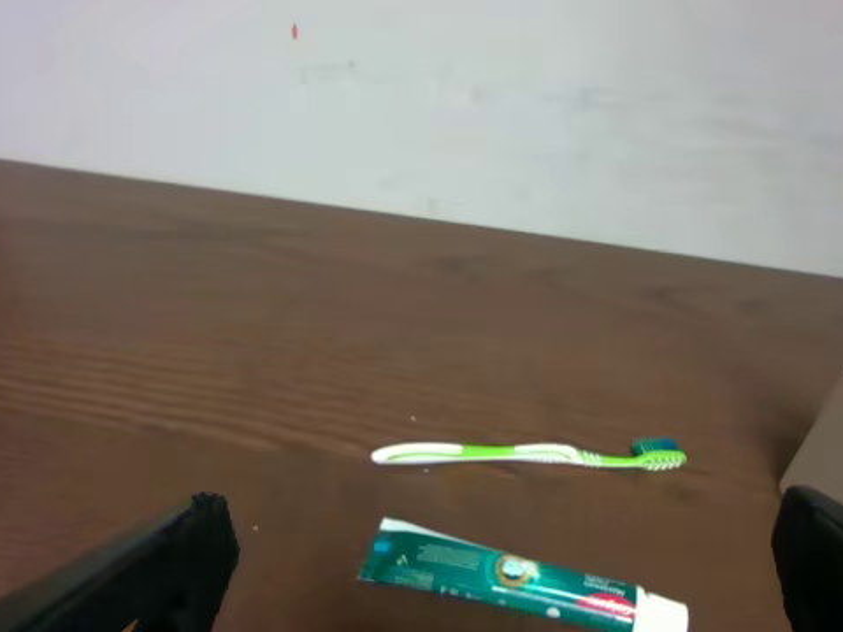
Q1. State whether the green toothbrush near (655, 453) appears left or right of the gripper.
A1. Right.

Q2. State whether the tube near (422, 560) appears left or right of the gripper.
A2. Left.

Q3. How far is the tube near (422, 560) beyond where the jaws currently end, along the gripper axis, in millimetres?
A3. About 114 mm.

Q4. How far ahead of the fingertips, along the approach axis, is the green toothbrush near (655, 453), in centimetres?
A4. About 20.7 cm.

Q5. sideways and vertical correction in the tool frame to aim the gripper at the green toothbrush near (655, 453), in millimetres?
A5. 101 mm to the right / 157 mm down.

